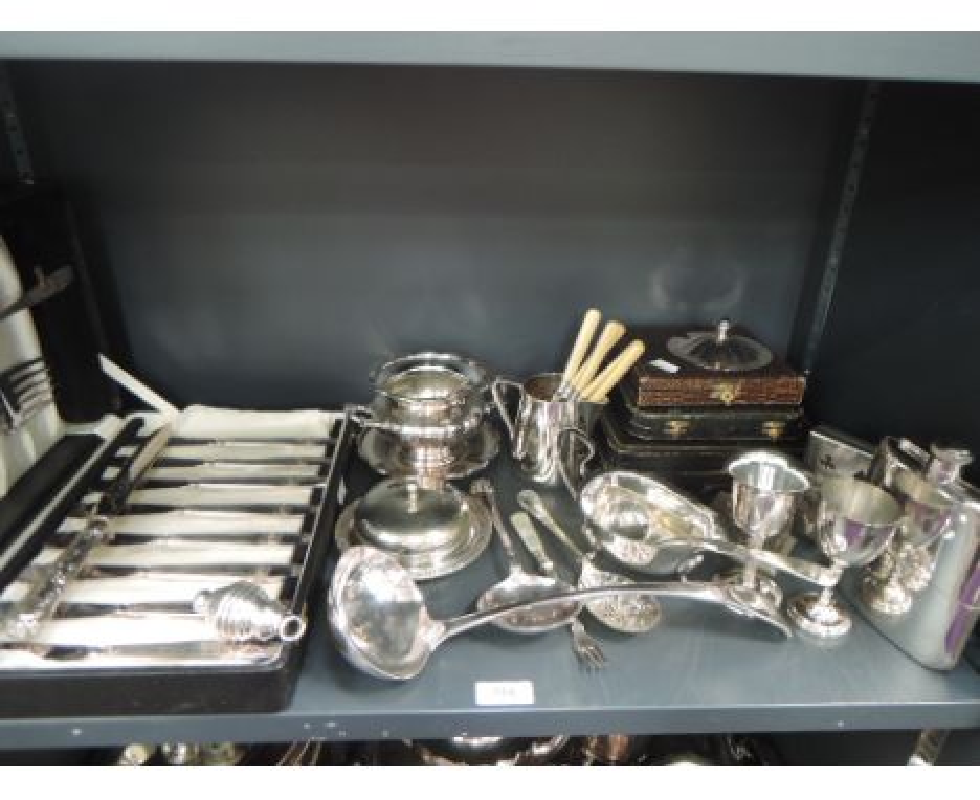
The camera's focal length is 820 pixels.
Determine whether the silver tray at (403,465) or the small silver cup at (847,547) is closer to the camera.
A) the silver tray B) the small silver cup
B
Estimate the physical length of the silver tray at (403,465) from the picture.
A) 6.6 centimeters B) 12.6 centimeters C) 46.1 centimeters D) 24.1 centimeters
B
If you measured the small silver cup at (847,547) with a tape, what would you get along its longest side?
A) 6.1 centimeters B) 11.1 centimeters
B
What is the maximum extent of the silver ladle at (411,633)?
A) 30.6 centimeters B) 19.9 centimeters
A
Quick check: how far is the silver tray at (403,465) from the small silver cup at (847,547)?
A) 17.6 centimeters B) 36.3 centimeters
B
